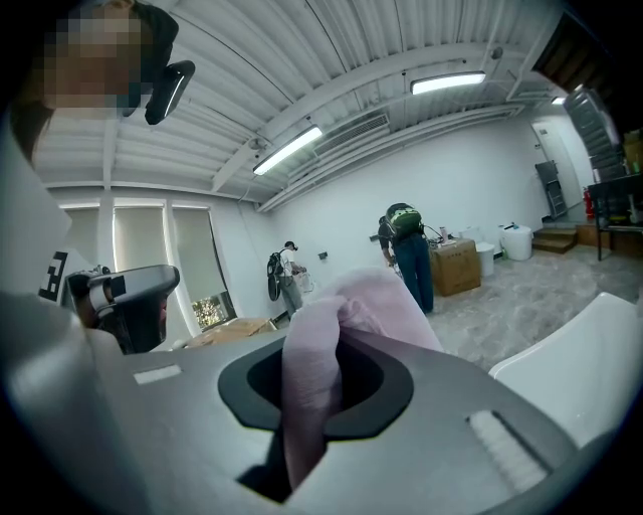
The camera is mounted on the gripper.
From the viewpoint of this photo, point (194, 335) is 1.635 m away.
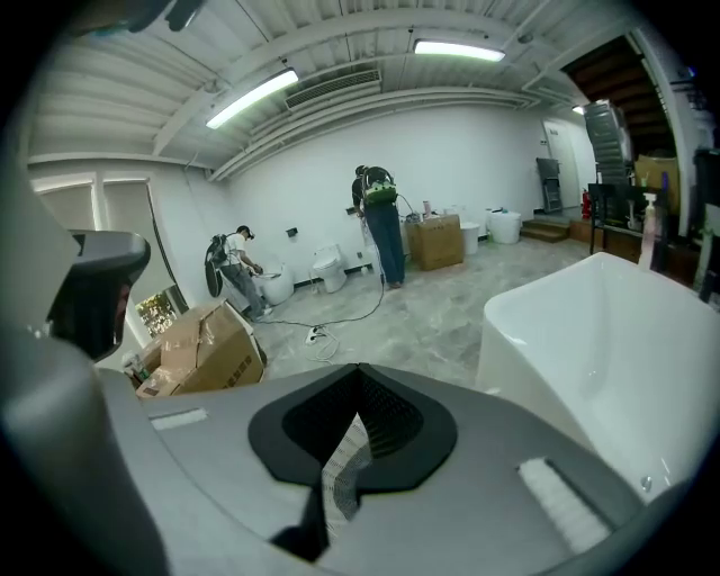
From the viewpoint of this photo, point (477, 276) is 1.600 m away.
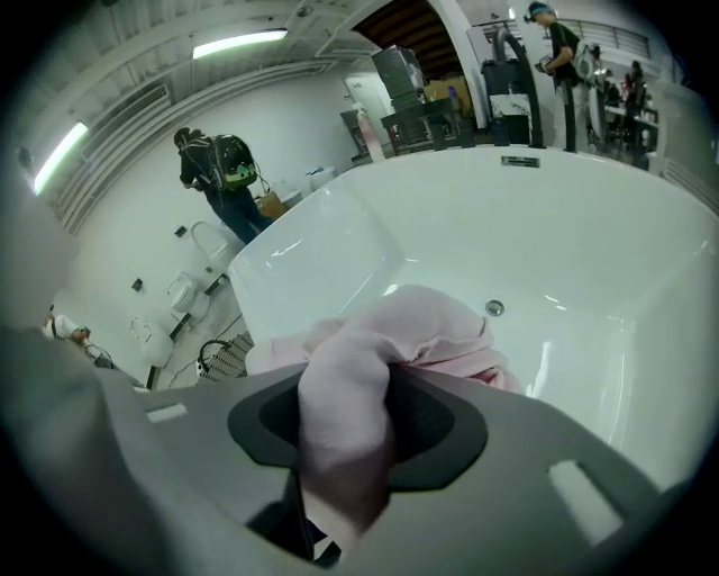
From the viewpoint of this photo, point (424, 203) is 0.589 m away.
